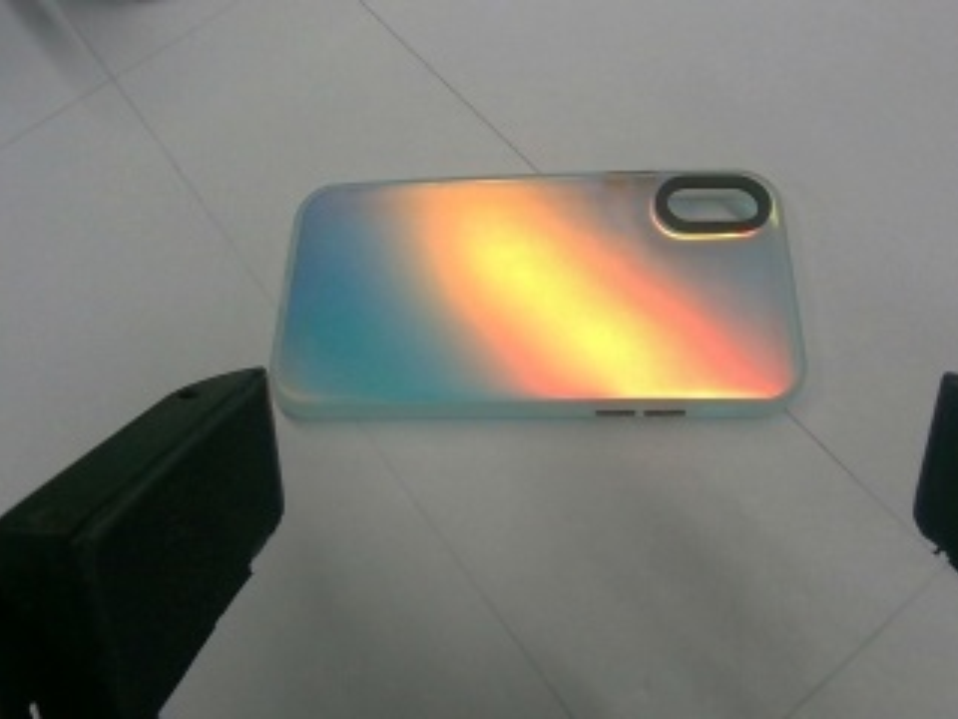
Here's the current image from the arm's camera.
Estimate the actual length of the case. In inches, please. 5.7 in
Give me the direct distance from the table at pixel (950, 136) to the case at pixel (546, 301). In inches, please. 5.4 in
